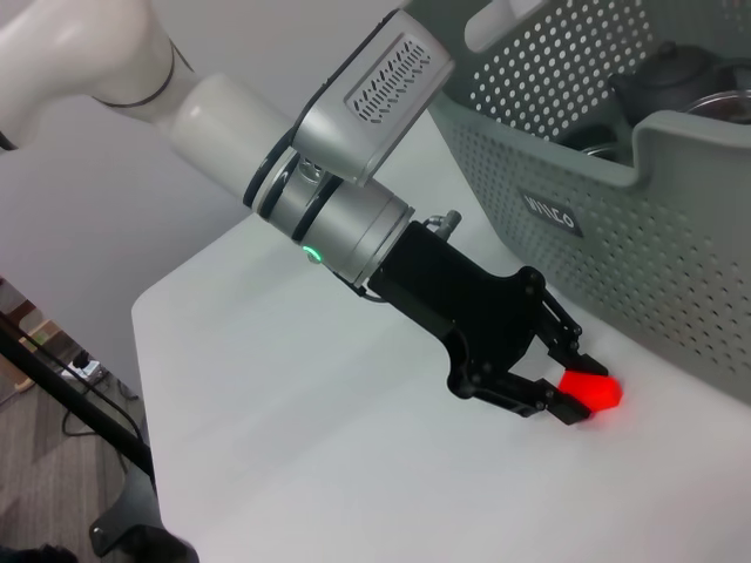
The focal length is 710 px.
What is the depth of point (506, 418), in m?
0.443
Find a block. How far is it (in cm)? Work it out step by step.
Location: (589, 393)
Endpoints: (558, 389), (621, 397)
Apparent size = sqrt((621 - 558)^2 + (397 - 389)^2) = 64 px
True size: about 3.5 cm
Distance = focal length * true size / apparent size = 710 * 3.5 / 64 = 38.8 cm
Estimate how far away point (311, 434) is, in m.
0.525
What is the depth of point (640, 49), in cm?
60.0
